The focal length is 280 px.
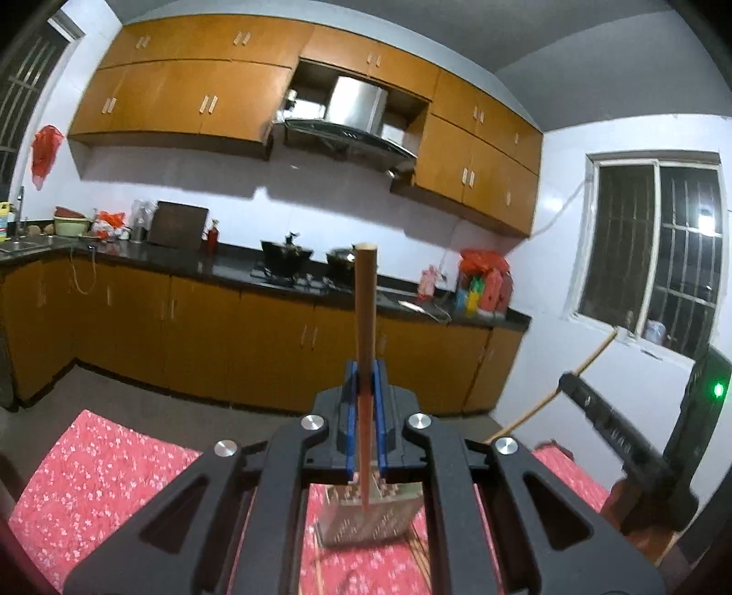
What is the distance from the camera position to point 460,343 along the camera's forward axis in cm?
170.1

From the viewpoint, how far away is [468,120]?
1592 millimetres

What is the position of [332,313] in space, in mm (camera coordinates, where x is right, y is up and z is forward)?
(-166, -76, 1422)

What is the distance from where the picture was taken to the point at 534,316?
6.015 ft

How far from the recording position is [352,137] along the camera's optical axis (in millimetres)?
1369

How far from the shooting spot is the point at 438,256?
7.121 feet

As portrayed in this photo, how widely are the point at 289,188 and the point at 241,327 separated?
3.257 feet

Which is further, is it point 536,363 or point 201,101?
point 536,363

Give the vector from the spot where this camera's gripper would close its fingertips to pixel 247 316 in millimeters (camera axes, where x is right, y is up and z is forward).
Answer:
(-578, -50, 1168)

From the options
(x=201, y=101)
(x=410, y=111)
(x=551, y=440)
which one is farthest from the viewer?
(x=410, y=111)

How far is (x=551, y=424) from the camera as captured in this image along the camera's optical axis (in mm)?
1457

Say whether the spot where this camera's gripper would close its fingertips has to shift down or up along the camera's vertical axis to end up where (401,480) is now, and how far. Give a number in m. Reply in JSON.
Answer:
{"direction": "down", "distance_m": 0.017}

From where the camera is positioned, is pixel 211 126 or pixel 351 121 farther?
pixel 351 121

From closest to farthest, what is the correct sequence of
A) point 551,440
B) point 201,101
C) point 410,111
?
point 201,101, point 551,440, point 410,111

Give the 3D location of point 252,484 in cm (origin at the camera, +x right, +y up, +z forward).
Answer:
(-3.2, -5.3, 6.3)

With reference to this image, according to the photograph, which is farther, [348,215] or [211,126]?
[348,215]

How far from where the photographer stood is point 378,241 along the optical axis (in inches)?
78.86

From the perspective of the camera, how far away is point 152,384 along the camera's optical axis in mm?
1224

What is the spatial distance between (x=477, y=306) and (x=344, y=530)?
1.997 meters

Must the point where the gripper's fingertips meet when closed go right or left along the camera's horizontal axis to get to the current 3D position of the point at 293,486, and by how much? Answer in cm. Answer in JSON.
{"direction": "left", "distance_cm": 1.7}

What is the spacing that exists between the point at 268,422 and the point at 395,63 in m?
2.354

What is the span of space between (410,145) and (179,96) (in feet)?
5.118

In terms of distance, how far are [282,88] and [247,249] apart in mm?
1065

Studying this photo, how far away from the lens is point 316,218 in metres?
1.841

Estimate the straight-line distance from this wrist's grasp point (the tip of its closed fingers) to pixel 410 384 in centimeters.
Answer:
164.1

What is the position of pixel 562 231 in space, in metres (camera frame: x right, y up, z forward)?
(1.460, 0.497, 1.658)

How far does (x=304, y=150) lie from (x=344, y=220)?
572mm
